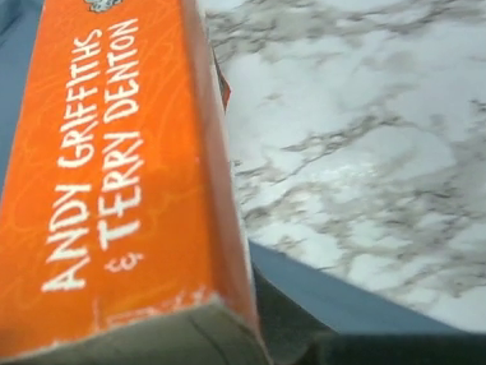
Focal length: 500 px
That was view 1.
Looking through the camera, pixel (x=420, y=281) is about 42.0 cm away.
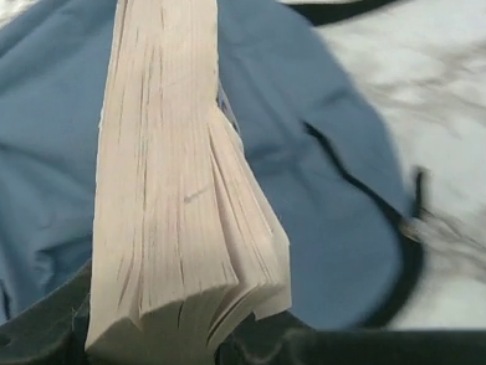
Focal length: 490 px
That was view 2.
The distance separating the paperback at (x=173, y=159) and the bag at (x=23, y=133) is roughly 33.6 cm.
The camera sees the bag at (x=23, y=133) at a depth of 38.6 cm.
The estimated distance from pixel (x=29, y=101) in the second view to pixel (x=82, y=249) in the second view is 14.6 cm.
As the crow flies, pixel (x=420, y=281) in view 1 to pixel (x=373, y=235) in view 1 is 5.2 cm.
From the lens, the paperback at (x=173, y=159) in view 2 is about 9.7 cm away.
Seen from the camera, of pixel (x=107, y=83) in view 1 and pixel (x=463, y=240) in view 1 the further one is pixel (x=463, y=240) in view 1.
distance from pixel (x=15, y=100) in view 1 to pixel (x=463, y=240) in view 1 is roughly 38.7 cm
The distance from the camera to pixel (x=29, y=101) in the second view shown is 40.8 cm.
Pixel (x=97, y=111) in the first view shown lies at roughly 8.0 cm from the camera.
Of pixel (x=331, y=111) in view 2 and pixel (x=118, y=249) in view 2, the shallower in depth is pixel (x=118, y=249) in view 2.
